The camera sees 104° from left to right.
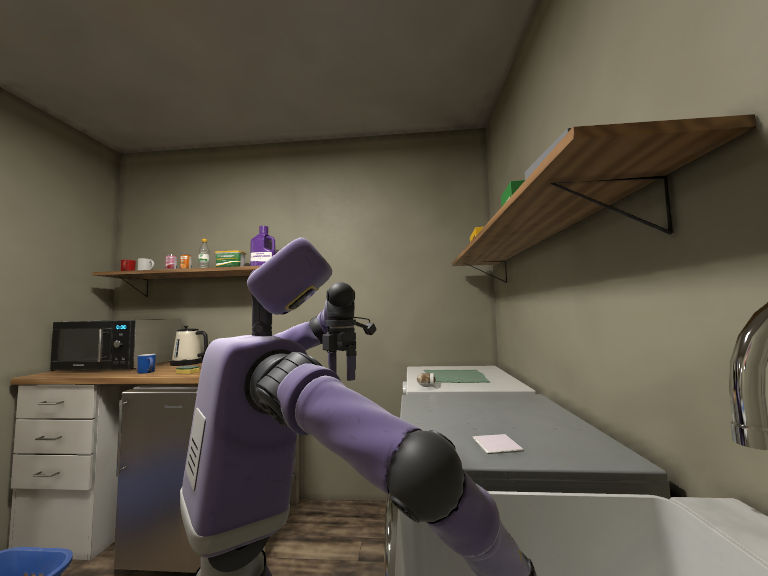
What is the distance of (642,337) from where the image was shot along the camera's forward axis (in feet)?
2.38

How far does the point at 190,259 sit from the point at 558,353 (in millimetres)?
2187

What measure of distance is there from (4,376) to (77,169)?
1297 mm

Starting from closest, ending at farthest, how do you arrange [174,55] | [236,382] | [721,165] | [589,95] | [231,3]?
[236,382] < [721,165] < [589,95] < [231,3] < [174,55]

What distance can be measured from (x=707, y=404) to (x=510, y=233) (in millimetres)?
701

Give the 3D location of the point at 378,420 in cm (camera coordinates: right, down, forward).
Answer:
(-0.6, 15.4, 34.6)

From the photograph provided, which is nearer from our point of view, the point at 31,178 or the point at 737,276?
the point at 737,276

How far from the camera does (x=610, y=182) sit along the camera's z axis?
67.6 centimetres

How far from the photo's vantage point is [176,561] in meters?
1.36

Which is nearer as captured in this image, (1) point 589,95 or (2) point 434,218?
(1) point 589,95

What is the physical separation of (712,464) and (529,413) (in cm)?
46.0

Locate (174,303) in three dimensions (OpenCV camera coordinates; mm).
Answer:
(-1491, 110, 2125)

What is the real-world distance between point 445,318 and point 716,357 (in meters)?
1.43

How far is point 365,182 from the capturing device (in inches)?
82.02

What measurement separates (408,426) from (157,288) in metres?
2.45

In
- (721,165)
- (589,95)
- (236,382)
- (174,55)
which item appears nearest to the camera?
(236,382)

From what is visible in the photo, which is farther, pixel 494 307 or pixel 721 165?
pixel 494 307

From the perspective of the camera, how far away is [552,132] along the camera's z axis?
1.13m

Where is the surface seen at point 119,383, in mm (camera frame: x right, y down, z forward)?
(-1346, 486, 1520)

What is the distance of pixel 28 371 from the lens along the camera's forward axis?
1.67m

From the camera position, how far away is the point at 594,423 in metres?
0.93

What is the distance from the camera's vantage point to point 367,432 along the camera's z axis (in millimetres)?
337

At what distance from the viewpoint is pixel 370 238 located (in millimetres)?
2049
